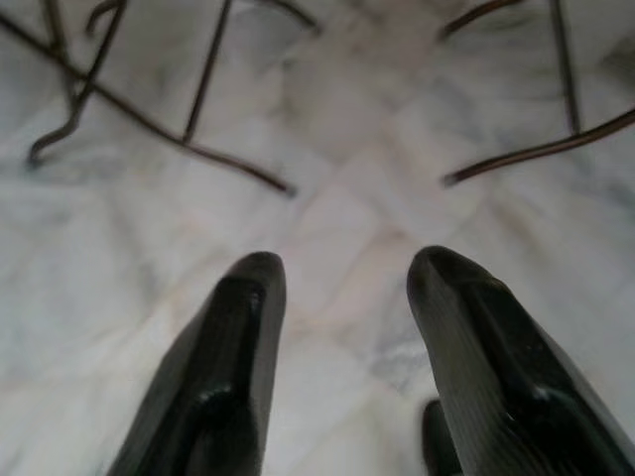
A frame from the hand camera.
Query: Tell me by how much the surface at (26, 351) is farther from the camera than the surface at (430, 429). [cm]
Result: Subtracting the depth of the surface at (430, 429) from that of the surface at (26, 351) gives 15.1cm.
Query: Tell me by how much the surface at (473, 185) is farther from the camera than the surface at (469, 297). [cm]
Result: Subtracting the depth of the surface at (469, 297) from that of the surface at (473, 185) gives 78.8cm.
Query: Tell me by how much the surface at (66, 215) is farther from the camera than the surface at (91, 396). [cm]
Result: Subtracting the depth of the surface at (91, 396) from that of the surface at (66, 215) gives 12.4cm.
Query: Is the surface at (72, 332) more than 200cm from where the picture was taken? True or false?
Result: False.
Query: Distance, the surface at (430, 429) to the surface at (66, 215)? [cm]
Result: The actual distance between the surface at (430, 429) and the surface at (66, 215) is close to 87.1cm.
